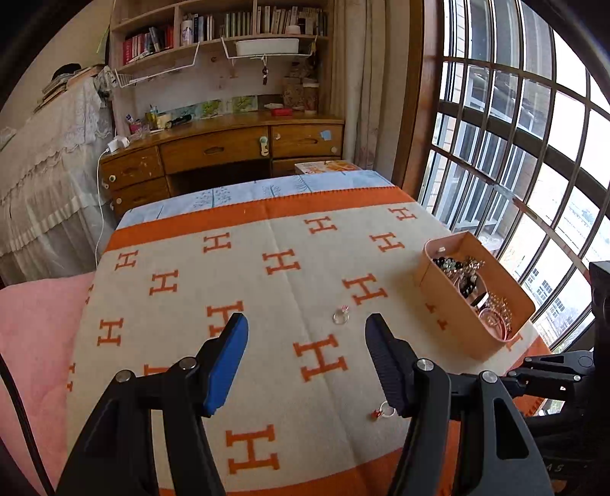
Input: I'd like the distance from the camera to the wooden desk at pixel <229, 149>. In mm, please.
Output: 905 millimeters
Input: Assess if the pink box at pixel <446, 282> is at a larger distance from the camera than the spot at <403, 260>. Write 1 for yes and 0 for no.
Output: 0
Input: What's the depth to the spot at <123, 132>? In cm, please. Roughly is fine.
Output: 88 centimeters
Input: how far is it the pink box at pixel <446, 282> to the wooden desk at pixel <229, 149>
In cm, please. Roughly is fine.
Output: 97 centimeters
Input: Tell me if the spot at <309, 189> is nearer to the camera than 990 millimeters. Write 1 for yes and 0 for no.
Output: 1
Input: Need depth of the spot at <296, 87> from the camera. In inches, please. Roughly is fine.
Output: 42 inches
